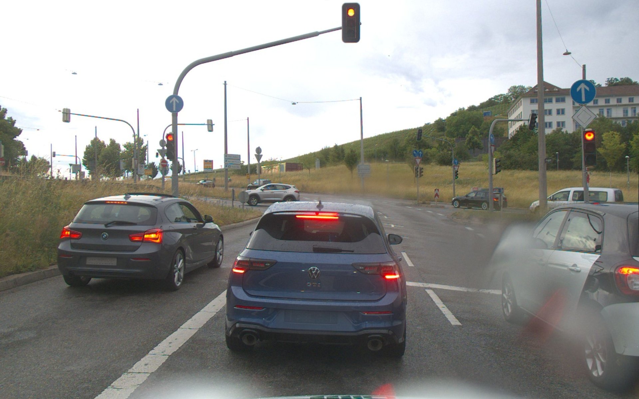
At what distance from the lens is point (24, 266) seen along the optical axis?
8.96m

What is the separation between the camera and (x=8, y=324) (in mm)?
6074

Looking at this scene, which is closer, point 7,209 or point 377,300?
point 377,300

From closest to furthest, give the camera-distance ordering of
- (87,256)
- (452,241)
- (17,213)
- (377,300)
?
(377,300), (87,256), (17,213), (452,241)

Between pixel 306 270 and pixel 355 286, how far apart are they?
46cm

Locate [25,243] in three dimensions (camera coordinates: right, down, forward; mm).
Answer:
(-5297, 801, 9524)

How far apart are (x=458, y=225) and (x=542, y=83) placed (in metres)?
8.71

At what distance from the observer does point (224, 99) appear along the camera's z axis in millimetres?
58051

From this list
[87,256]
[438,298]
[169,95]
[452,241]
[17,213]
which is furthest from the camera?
[452,241]

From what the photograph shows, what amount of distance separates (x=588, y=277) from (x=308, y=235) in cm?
259

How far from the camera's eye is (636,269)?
4430 millimetres

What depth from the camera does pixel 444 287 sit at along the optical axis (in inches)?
375

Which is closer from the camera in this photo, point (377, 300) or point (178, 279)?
point (377, 300)

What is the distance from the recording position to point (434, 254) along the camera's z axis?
1503 centimetres

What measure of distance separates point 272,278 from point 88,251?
4341 millimetres

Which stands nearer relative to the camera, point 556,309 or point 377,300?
point 377,300

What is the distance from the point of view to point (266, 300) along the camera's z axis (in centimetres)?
469

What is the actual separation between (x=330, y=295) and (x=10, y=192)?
9217 millimetres

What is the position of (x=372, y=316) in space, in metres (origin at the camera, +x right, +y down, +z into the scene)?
(0.41, 0.99, 4.63)

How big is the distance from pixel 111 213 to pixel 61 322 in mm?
3239

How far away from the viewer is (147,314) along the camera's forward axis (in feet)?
24.3

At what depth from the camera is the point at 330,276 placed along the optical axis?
15.3 ft

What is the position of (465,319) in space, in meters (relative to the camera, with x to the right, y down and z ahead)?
(1.84, 1.54, 7.06)
